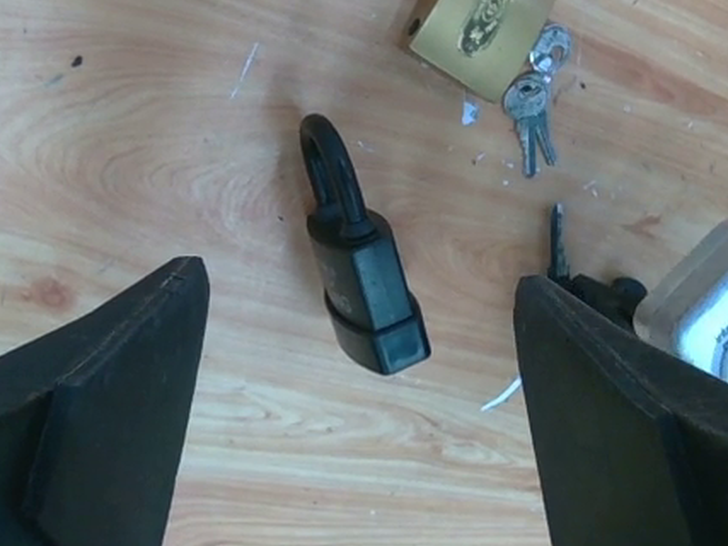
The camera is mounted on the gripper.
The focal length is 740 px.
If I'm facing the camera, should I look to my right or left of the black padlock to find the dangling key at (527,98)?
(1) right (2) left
(2) left
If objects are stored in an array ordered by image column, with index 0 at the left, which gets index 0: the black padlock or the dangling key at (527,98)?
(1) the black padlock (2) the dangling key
(1) the black padlock
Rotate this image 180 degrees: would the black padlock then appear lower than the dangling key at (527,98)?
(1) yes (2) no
(2) no
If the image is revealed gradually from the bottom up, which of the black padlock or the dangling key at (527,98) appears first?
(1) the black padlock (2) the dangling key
(1) the black padlock
